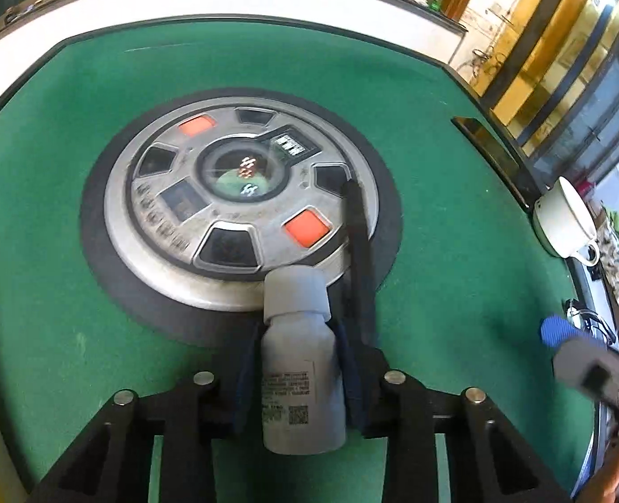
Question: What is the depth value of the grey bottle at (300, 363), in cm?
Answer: The grey bottle at (300, 363) sits about 9.5 cm away.

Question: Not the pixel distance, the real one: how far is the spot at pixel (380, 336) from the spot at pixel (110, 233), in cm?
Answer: Roughly 16.5 cm.

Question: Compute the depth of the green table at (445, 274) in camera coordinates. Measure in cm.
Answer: About 17.5 cm.

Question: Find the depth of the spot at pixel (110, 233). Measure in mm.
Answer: It's about 129 mm away.

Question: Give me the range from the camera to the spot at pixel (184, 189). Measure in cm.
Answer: I'd say 15.4 cm.

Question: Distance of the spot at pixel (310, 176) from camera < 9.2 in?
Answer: yes

